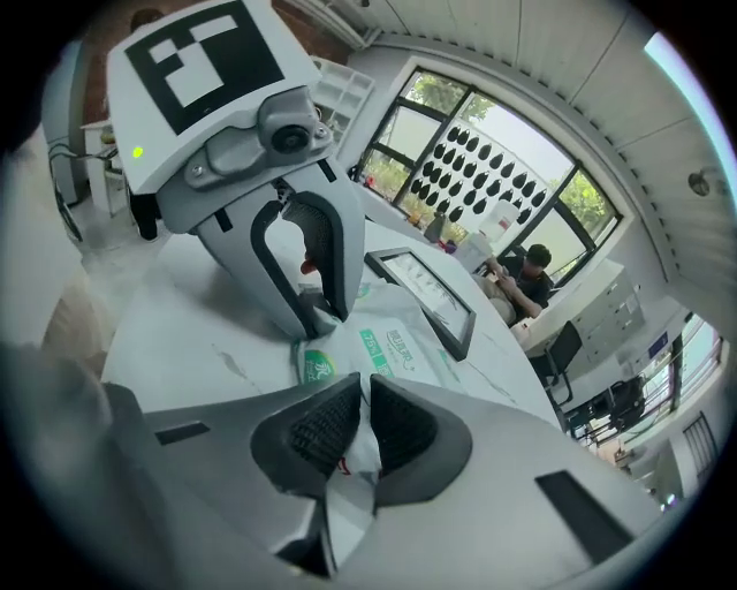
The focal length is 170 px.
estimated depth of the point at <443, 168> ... 203.0 centimetres
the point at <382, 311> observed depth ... 16.3 centimetres
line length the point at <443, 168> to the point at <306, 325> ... 280.0 centimetres
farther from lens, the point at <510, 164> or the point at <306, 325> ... The point at <510, 164>
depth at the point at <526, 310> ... 111.9 centimetres
